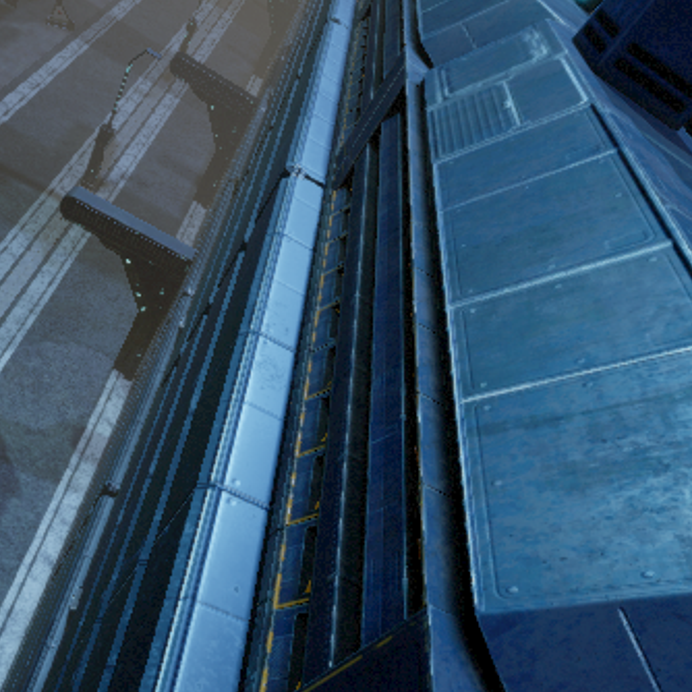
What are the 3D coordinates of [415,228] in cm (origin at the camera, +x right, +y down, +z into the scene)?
(34, -60, 392)

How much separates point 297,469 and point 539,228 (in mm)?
1673

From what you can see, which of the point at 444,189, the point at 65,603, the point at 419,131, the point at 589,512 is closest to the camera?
the point at 589,512

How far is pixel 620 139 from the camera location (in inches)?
151

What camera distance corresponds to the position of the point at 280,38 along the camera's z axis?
43333mm

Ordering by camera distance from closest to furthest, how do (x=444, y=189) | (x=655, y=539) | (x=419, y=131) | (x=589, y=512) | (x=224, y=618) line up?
(x=655, y=539), (x=589, y=512), (x=224, y=618), (x=444, y=189), (x=419, y=131)

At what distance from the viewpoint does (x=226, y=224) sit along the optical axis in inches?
461

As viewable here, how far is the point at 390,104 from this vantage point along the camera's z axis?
6.12 metres

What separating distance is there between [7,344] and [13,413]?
257cm

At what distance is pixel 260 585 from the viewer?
3.19 m

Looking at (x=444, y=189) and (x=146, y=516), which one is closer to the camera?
(x=444, y=189)

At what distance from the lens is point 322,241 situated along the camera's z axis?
5936mm

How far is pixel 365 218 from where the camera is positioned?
514cm

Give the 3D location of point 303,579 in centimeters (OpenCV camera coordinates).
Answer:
(-20, 110, 298)

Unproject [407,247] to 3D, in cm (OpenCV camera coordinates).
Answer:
(32, -53, 413)

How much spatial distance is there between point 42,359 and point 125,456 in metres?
9.77

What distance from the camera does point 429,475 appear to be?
2.41m

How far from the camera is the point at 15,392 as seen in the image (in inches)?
685

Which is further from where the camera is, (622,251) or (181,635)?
(622,251)

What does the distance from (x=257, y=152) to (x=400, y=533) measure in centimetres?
1146

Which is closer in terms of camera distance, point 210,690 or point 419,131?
point 210,690

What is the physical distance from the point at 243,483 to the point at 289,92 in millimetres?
10428

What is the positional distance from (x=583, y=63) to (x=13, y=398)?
16510 millimetres
